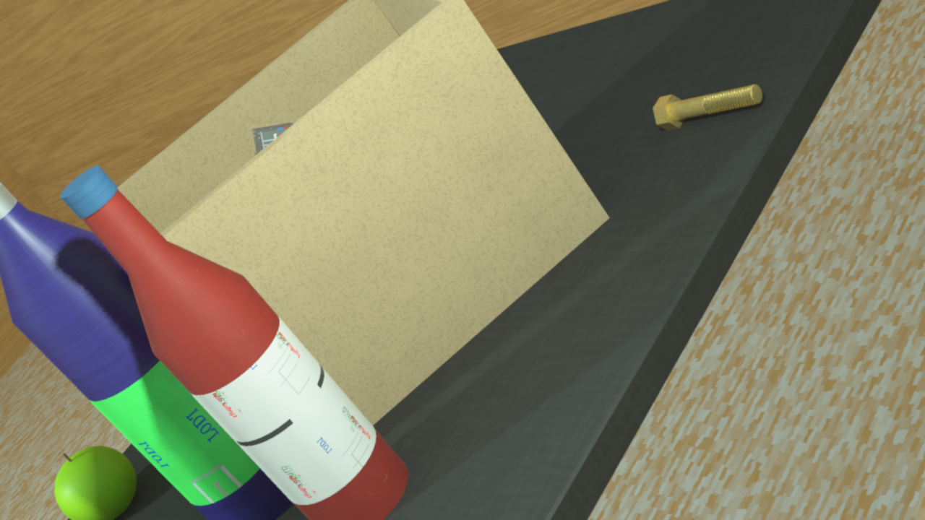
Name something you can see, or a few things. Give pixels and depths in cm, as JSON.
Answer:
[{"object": "bottle", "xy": [246, 366], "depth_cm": 80.1}]

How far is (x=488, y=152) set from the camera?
37.52 inches

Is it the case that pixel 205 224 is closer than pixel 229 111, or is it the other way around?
pixel 205 224

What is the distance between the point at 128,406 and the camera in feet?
2.92

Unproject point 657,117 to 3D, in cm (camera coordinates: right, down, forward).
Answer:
(16.3, -11.9, 105.3)

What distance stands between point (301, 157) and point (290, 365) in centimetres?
16.1

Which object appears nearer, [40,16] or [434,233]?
[434,233]

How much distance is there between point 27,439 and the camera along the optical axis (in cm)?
405.2

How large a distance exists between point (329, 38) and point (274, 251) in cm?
25.2

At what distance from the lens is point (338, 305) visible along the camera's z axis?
93.6 cm

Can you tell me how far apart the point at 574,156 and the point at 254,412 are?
43.7cm

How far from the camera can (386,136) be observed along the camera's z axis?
919mm

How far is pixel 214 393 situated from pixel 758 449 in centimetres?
145.5

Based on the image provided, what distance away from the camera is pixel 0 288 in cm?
476.4

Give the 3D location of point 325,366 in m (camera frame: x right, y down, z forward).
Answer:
(-0.102, 0.080, 0.944)

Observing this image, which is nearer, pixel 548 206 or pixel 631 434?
pixel 631 434

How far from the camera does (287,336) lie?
0.83m

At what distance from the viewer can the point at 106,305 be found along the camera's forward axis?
86.2 centimetres
